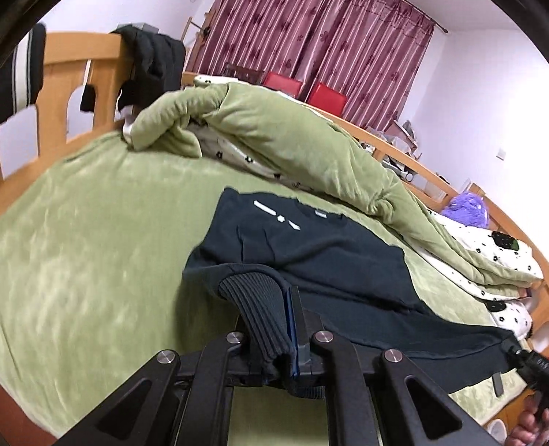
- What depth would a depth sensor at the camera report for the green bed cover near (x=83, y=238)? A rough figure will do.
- Measured from the camera, the green bed cover near (x=83, y=238) is 0.29 meters away.
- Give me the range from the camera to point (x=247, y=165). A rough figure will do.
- The camera's distance to point (x=247, y=165) comes out to 0.70 meters.
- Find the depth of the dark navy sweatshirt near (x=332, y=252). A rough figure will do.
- The dark navy sweatshirt near (x=332, y=252) has a depth from the camera of 0.47 meters.
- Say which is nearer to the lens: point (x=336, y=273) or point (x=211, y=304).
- Of point (x=336, y=273) and point (x=211, y=304), the camera is closer to point (x=211, y=304).
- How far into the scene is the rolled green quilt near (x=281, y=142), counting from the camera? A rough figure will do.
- From the lens, the rolled green quilt near (x=281, y=142) is about 0.64 meters away.
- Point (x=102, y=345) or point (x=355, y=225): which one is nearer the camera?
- Between point (x=102, y=345) and point (x=355, y=225), the one more in the foreground is point (x=102, y=345).
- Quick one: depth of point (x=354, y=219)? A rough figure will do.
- Point (x=354, y=219) is at a depth of 0.71 meters.
